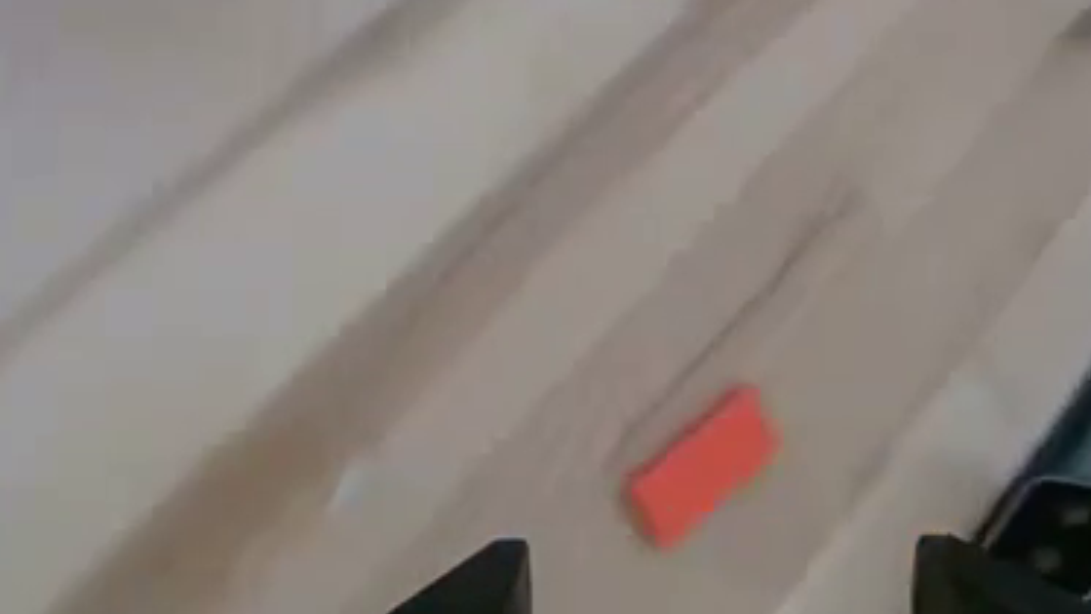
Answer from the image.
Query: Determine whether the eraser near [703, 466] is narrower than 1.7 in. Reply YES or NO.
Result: YES.
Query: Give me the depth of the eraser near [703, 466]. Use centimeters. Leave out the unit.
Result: 25.4
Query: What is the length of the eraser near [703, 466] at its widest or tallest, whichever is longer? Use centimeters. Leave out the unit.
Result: 4.8
